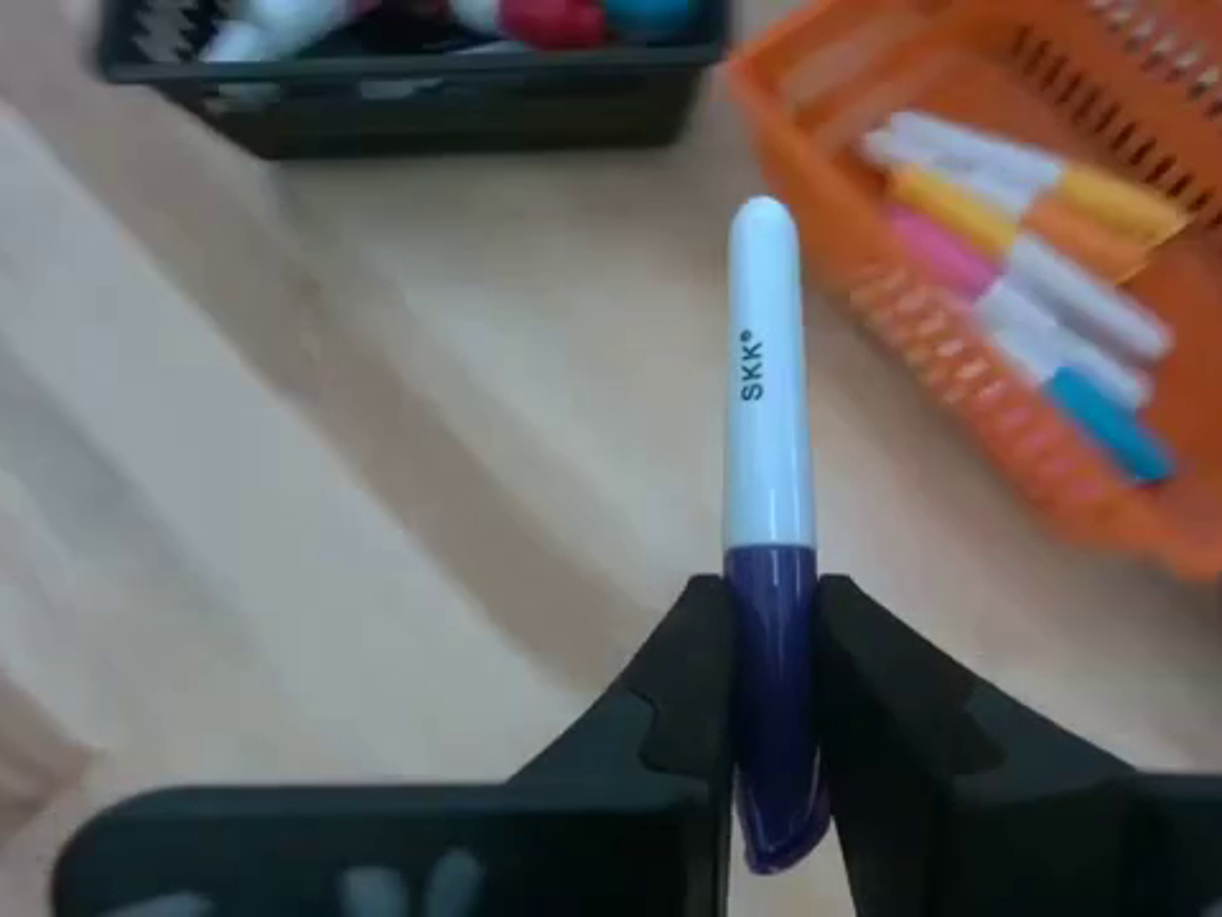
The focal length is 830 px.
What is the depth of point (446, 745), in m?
0.20
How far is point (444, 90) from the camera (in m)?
0.21
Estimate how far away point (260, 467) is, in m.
0.22
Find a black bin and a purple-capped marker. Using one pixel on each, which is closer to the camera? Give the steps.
Black bin: pixel (378, 98), depth ~ 20.6 cm
Purple-capped marker: pixel (770, 531), depth ~ 9.8 cm
Compare the depths: 9.8 < 20.6
Closer to the camera: purple-capped marker
